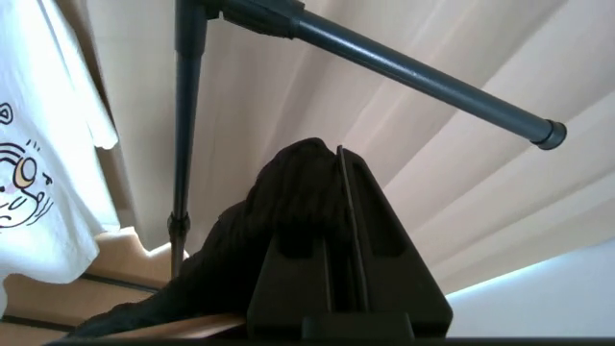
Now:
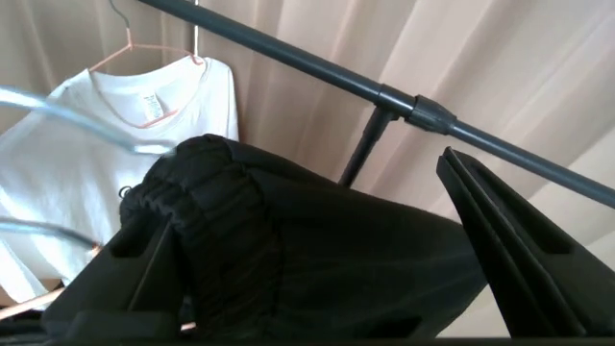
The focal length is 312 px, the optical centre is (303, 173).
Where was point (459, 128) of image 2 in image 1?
[311, 25]
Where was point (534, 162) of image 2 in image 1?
[423, 77]
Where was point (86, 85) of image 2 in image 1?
out of view
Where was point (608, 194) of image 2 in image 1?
[518, 119]
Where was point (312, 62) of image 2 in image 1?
out of view
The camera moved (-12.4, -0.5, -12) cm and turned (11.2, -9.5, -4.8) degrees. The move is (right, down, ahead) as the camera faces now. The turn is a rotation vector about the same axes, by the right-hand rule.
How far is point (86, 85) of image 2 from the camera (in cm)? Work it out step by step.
In image 1: out of view, so can't triangulate
Depth by eye ≈ 45.5 cm
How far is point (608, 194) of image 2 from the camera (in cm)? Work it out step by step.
In image 1: (518, 119)
Lens distortion: too large to triangulate
Depth by eye ≈ 31.3 cm
